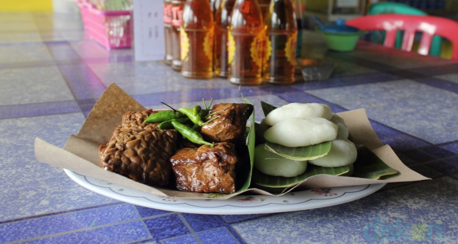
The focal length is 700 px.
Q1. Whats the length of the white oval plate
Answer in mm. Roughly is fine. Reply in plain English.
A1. Probably 234 mm.

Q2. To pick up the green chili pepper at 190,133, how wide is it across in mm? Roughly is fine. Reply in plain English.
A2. 9 mm wide.

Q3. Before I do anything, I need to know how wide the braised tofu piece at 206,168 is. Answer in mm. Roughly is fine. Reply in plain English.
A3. Roughly 48 mm.

